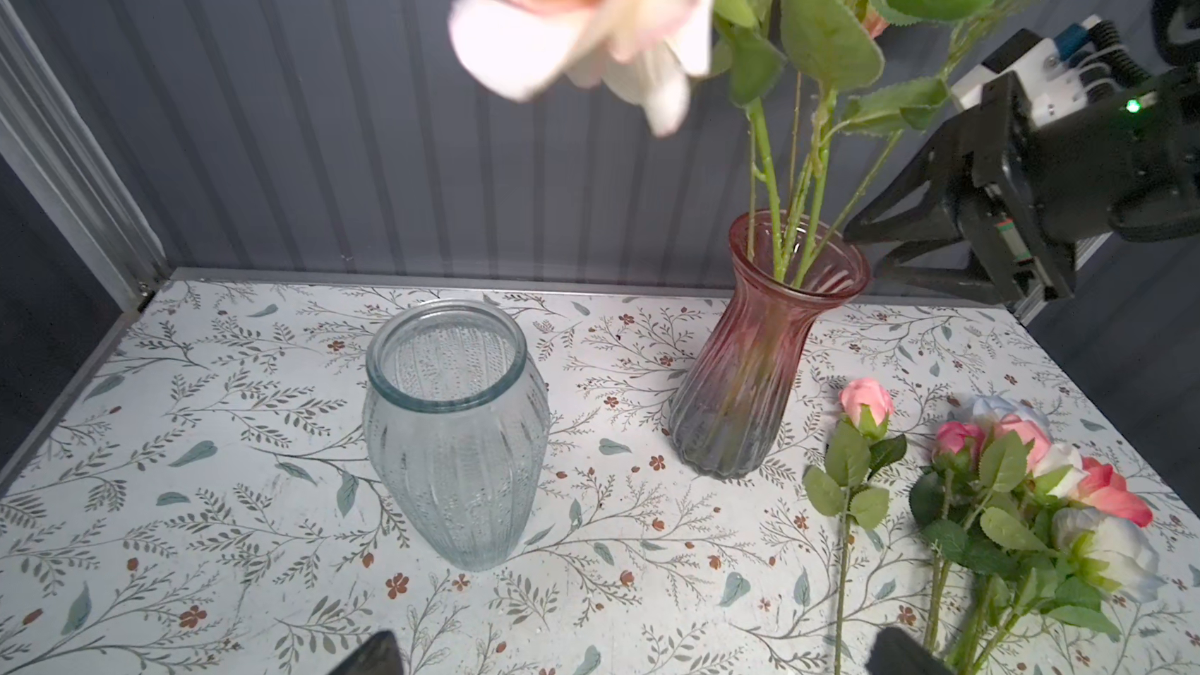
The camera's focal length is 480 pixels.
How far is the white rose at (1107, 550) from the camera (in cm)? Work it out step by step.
Physical span: about 6.0 cm
Edge pixels: (1095, 583), (1120, 518)
Span in the image = sqrt((1120 - 1095)^2 + (583 - 518)^2) = 70 px
Distance from the camera = focal length * physical span / span in the image = 480 * 6.0 / 70 = 41.1 cm
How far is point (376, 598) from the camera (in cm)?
34.8
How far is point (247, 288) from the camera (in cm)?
51.9
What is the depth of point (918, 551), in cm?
44.4
